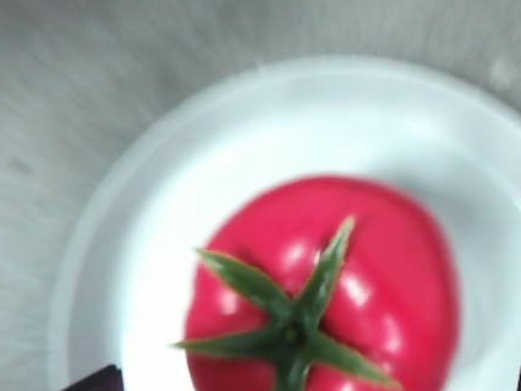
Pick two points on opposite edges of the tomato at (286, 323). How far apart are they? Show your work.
Real span ≈ 6.9 cm
Edge pixels: (187, 338), (456, 300)
Apparent span = √((456 - 187)² + (338 - 300)²) = 272 px
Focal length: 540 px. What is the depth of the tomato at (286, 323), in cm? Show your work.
Depth = focal length · real span / apparent span = 540 · 6.9 / 272 = 13.7 cm
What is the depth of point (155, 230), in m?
0.199
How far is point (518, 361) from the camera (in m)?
0.180
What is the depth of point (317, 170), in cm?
19.6
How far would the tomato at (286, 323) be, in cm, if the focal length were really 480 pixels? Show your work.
Depth = focal length · real span / apparent span = 480 · 6.9 / 272 = 12.2 cm
